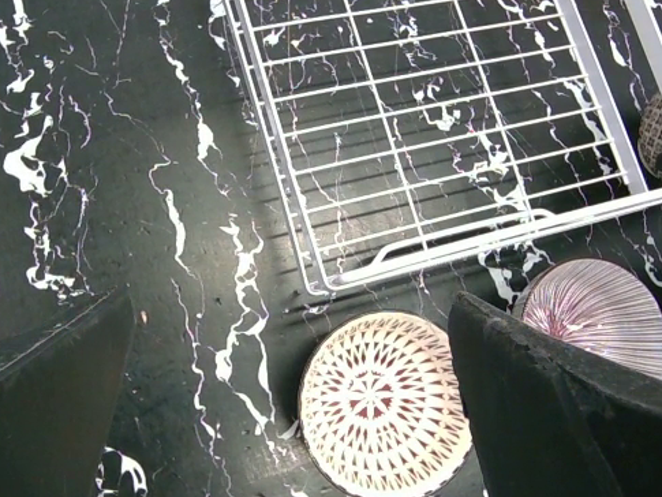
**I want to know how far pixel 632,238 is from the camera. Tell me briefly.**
Pixel 632,238 is at a depth of 45.5 cm.

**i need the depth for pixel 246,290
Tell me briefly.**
Looking through the camera, pixel 246,290 is about 37.7 cm away.

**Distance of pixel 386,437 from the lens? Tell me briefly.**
The z-distance from the camera to pixel 386,437 is 36.6 cm.

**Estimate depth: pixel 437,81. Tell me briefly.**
The z-distance from the camera to pixel 437,81 is 43.7 cm.

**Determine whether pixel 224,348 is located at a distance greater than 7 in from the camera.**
yes

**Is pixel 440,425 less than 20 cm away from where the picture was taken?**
no

